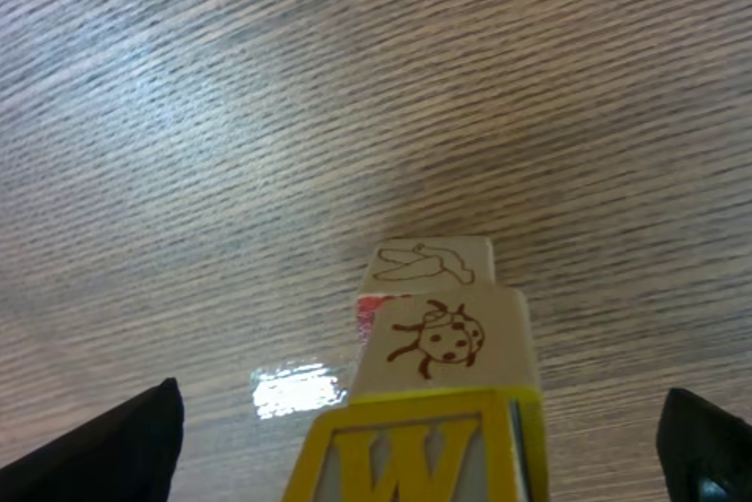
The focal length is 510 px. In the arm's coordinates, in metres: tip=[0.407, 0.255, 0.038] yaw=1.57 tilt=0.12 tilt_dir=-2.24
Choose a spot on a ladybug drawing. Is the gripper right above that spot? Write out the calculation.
Ladybug drawing: at (450, 331)
Going straight down, the gripper lands at: (436, 293)
Offset right in the image ≈ 0.006 m
Offset up in the image ≈ 0.018 m (measured in the arm's xy plane; from this camera angle, the point appears below the landing spot)
Image right, in the arm's axes = (cos(yaw), sin(yaw)) = (cos(1.57), sin(1.57)) = (0.001, 1.000)
Image up, in the arm's axes = (-sin(yaw), cos(yaw)) = (-1.000, 0.001)
Move = offset right × image right + offset up × image up = 0.006 × (0.001, 1.000) + 0.018 × (-1.000, 0.001) = (-0.018, 0.006) m
New position = tip + move = (0.407, 0.255) + (-0.018, 0.006) = (0.389, 0.261) m
Distance to move = √((-0.018)² + 0.006²) = 0.019 m
Lined up (within 0.02 m)? 0.019 < 0.02, so yes
